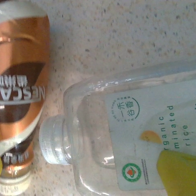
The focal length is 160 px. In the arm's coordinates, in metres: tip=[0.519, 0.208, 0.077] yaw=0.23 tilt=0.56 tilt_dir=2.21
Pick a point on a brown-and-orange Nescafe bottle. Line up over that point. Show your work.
Brown-and-orange Nescafe bottle: at (11, 94)
Going straight down, the gripper lands at: (94, 138)
Offset right in the image ≈ -0.054 m
Offset up in the image ≈ 0.040 m
Image right, in the arm's axes = (cos(yaw), sin(yaw)) = (cos(0.23), sin(0.23)) = (0.974, 0.228)
Image up, in the arm's axes = (-sin(yaw), cos(yaw)) = (-0.228, 0.974)
Move = offset right · image right + offset up · image up = -0.054 · (0.974, 0.228) + 0.040 · (-0.228, 0.974) = (-0.062, 0.027) m
Target = tip + move = (0.519, 0.208) + (-0.062, 0.027) = (0.457, 0.235) m
Length of the move = √((-0.062)² + 0.027²) = 0.068 m
Lined up before moving (within 0.02 m)? 0.068 ≥ 0.02, so no
